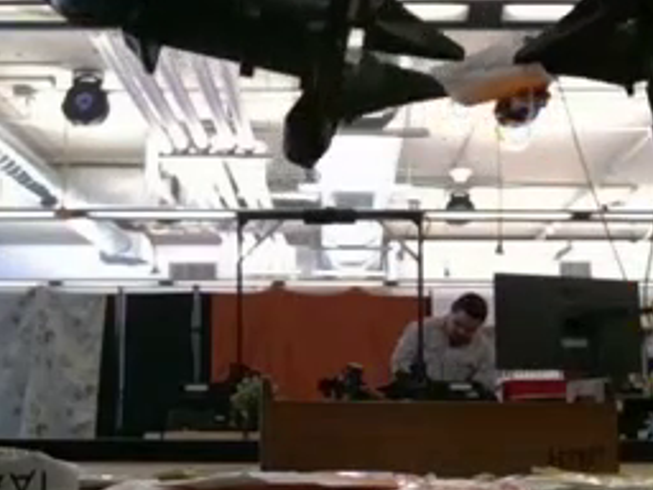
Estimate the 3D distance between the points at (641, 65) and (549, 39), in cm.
6.2
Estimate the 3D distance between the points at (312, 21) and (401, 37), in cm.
5.9
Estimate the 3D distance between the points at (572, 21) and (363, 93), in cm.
14.4
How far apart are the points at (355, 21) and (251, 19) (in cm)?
6.8
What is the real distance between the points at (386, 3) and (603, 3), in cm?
13.9
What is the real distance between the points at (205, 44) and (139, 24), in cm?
4.4
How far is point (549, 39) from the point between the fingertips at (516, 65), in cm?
3.1
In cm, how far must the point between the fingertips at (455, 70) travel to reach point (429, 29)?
3.5
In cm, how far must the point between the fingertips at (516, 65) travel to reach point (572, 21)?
4.5
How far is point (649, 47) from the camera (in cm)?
52.6
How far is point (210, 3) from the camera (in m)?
0.539
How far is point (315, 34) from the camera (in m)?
0.537
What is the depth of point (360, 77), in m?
0.586
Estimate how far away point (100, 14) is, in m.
0.552
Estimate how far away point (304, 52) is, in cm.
54.9
